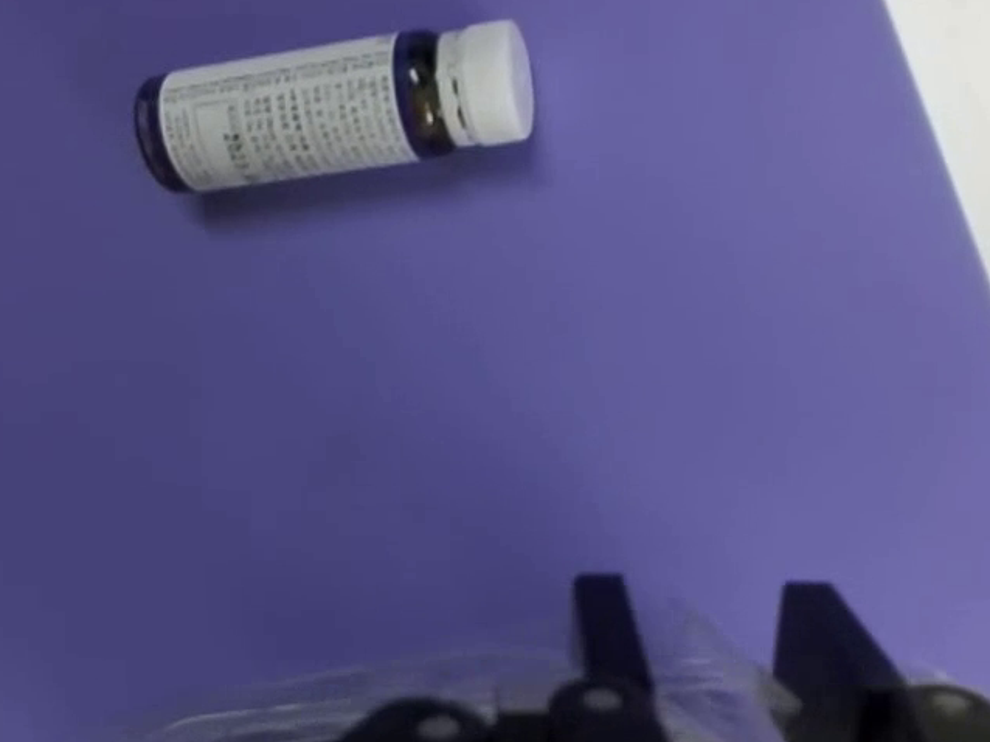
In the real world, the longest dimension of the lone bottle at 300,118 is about 81 millimeters.
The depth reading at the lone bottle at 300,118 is 223 millimeters.
